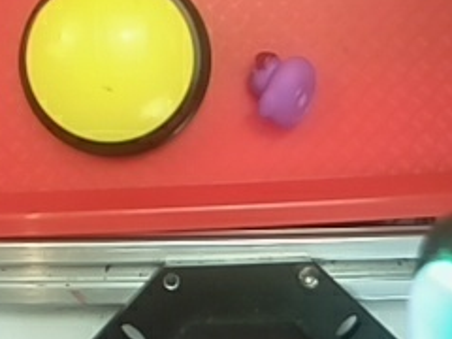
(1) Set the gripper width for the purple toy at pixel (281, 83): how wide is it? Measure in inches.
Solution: 1.1 inches.
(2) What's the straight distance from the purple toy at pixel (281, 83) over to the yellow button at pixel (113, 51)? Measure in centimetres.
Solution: 7.5 centimetres.
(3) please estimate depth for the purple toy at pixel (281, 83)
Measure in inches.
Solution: 10.8 inches.
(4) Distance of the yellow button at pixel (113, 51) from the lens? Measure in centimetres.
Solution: 25.7 centimetres.
